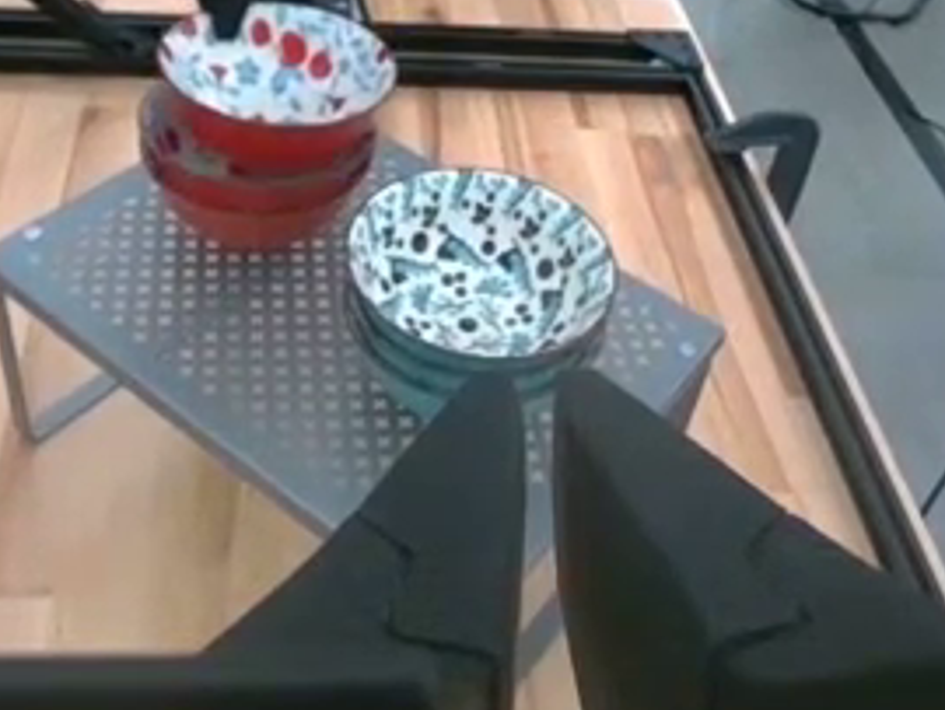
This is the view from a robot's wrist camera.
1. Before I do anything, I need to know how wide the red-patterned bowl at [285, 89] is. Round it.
11 cm
